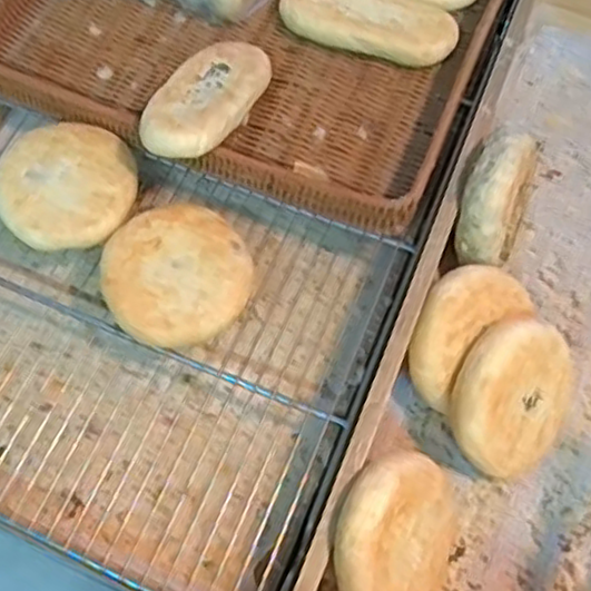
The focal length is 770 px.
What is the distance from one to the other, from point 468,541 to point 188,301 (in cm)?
26.3

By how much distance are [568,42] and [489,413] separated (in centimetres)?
40.3

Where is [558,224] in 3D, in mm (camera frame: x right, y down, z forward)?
(227, -62, 675)

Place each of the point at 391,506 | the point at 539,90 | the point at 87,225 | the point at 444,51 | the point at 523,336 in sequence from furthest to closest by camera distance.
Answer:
1. the point at 539,90
2. the point at 444,51
3. the point at 87,225
4. the point at 523,336
5. the point at 391,506

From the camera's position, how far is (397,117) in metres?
0.65

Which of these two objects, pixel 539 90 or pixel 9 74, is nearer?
pixel 9 74

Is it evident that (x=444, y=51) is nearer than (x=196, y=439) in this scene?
No

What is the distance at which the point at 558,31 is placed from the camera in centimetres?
73.4

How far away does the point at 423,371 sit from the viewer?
545mm

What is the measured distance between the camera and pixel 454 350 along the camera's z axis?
544mm

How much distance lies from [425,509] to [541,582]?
11.1 centimetres

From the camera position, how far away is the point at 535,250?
66.3cm

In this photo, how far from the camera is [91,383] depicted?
0.61m

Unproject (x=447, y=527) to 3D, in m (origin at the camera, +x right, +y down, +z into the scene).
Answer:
(0.104, 0.158, 0.541)

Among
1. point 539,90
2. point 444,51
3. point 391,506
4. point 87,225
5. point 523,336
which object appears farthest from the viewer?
point 539,90

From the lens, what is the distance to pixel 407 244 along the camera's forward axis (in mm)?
614

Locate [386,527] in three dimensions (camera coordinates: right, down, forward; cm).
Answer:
(5.5, 13.9, 47.7)

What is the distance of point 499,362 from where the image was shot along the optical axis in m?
0.52

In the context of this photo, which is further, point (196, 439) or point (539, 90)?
point (539, 90)

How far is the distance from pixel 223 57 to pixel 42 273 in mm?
232

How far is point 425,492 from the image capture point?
1.670 ft

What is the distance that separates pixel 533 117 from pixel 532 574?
39.8cm

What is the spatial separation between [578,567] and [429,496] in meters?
0.13
